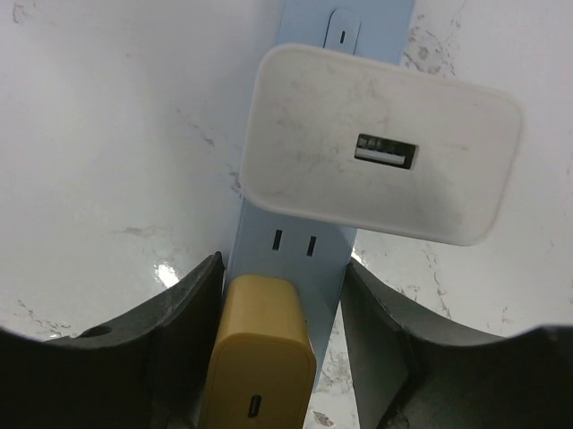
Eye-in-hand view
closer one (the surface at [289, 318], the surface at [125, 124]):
the surface at [289, 318]
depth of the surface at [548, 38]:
14.9 cm
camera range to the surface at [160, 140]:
14.2 cm
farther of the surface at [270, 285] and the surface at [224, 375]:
the surface at [270, 285]
